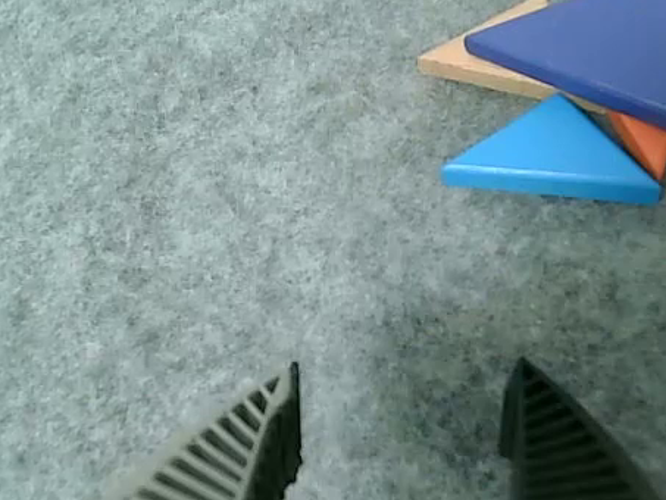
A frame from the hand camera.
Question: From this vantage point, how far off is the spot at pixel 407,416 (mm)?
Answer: 143 millimeters

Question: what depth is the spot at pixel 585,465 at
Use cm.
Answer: 10.1 centimeters

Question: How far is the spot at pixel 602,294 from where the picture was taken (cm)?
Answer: 13.7 centimeters

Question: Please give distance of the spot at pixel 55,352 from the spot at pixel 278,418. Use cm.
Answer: 9.5 centimeters

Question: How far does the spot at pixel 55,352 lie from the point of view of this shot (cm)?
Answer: 17.7 centimeters

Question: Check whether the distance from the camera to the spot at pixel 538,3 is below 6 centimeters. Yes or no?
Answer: No

